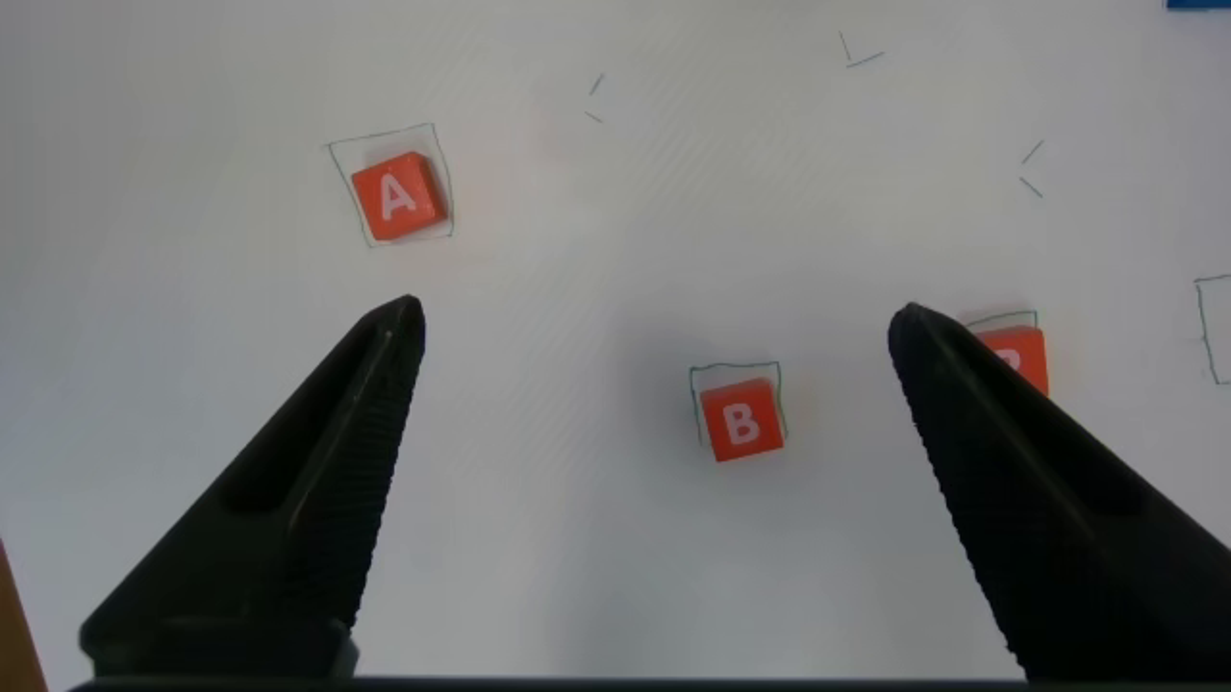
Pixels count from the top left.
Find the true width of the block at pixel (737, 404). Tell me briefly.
roughly 0.029m
